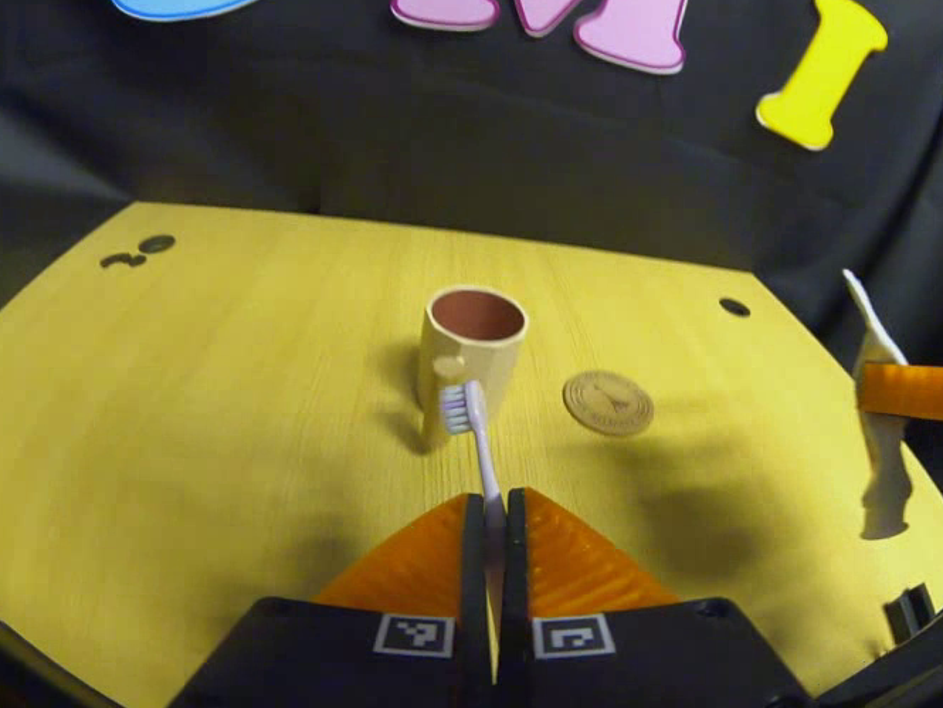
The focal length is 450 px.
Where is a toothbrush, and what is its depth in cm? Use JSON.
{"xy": [461, 399], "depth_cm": 16.4}
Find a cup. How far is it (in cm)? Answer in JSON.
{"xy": [480, 325], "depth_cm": 36.5}
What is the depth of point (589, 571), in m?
0.085
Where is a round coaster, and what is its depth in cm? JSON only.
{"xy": [606, 399], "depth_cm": 40.4}
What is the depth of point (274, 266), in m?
0.486
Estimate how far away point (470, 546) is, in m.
0.098
